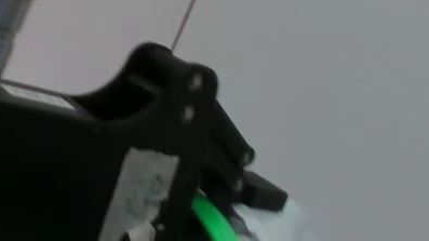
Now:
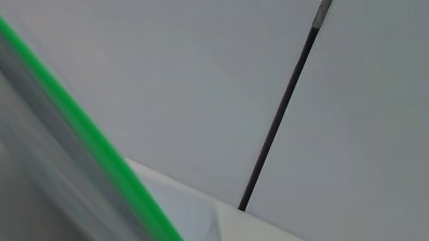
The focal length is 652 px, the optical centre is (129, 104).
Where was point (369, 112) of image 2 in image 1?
out of view
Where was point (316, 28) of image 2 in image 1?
out of view
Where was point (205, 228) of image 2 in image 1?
out of view
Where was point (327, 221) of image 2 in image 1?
out of view
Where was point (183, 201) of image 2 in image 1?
out of view
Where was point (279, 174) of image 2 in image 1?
out of view
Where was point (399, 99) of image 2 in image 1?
out of view
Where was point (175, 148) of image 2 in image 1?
out of view
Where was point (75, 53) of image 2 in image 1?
out of view
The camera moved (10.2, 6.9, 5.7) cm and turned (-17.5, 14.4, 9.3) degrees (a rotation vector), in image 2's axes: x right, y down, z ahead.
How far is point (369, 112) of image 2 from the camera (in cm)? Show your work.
Same point in image 1: out of view, so can't triangulate
Depth by eye ~ 36.1 cm
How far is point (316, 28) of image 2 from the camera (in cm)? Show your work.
Same point in image 1: out of view, so can't triangulate
Depth by eye ~ 35.9 cm
